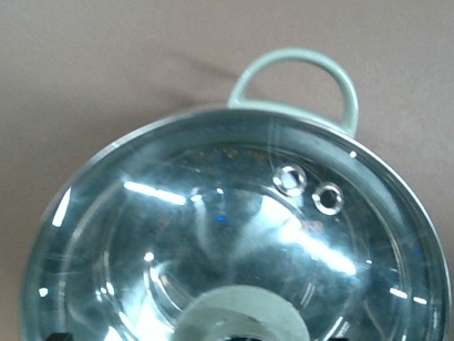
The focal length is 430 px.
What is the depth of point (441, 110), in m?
0.354
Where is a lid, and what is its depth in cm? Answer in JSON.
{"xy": [206, 203], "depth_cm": 30.3}
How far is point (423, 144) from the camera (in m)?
0.359
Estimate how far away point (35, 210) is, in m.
0.362
